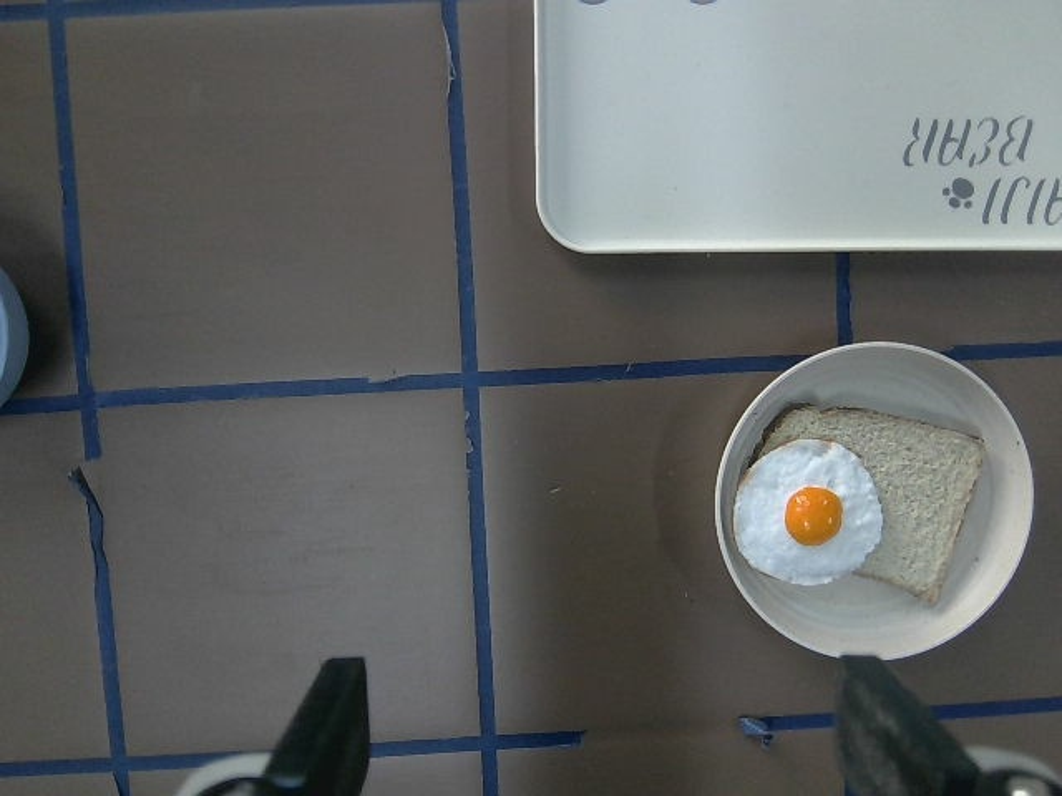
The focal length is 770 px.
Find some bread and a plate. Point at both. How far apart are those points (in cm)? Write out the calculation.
Bread: pixel (923, 465), depth ~ 47.9 cm
Plate: pixel (853, 614), depth ~ 49.4 cm
Offset across the image ~ 10.5 cm
Depth offset = 49.4 - 47.9 = 1.5 cm
Total distance = sqrt(offset across the image**2 + depth offset**2) = sqrt(10.5**2 + 1.5**2) = 10.6 cm
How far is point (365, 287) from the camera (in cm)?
48.6
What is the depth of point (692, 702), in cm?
50.7
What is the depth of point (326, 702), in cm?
12.7
